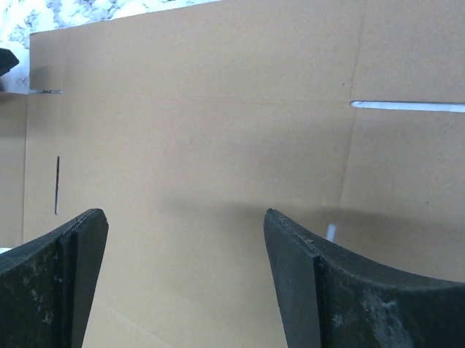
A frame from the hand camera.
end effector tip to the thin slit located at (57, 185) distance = 21.6 cm.
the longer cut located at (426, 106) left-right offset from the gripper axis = 10.9 cm to the right.
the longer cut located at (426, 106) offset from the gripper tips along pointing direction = 3.2 cm.
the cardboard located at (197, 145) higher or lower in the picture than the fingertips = Higher.
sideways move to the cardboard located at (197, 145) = 0.7 cm to the right.
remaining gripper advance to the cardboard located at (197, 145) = 7.2 cm.
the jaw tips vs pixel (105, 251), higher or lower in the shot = Higher.
